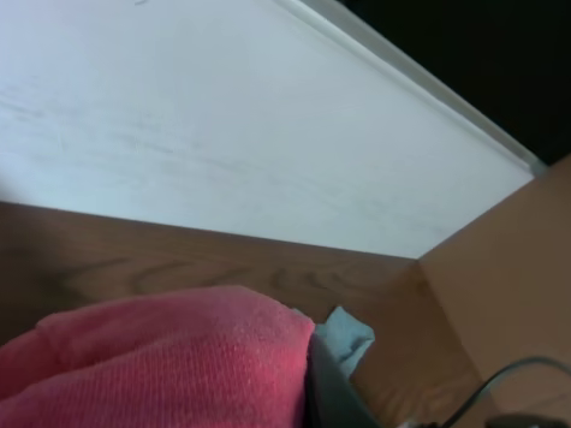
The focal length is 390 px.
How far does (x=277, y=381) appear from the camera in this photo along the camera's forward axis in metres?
0.07

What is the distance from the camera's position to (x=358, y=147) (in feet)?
1.94

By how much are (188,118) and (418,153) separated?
0.40 m

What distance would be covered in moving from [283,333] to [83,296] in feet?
1.45

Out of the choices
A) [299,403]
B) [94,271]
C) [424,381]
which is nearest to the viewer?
[299,403]

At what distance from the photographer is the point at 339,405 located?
0.06 m

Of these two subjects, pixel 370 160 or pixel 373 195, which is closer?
pixel 370 160

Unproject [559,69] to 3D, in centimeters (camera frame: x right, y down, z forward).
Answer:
(51.1, -27.0, 71.3)

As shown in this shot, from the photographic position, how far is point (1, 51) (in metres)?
0.33

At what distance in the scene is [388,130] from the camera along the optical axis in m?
0.58

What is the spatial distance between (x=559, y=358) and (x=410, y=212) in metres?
0.43

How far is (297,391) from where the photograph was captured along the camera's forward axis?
0.07 metres

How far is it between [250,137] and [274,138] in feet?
0.11

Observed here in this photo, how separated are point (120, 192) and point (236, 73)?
22.0 cm

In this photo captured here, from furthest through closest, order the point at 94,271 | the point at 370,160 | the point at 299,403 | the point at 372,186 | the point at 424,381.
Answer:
the point at 424,381 → the point at 372,186 → the point at 370,160 → the point at 94,271 → the point at 299,403

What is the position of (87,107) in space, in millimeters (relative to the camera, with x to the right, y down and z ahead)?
(-200, -107, 396)

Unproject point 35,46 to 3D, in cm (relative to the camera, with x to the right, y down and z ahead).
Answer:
(-21.4, -14.3, 33.4)

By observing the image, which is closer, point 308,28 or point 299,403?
point 299,403

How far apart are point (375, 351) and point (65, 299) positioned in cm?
52.7

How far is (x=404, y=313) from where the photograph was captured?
870 mm

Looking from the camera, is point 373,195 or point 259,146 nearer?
point 259,146

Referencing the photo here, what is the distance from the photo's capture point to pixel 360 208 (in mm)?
742

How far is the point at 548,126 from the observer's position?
0.85 m
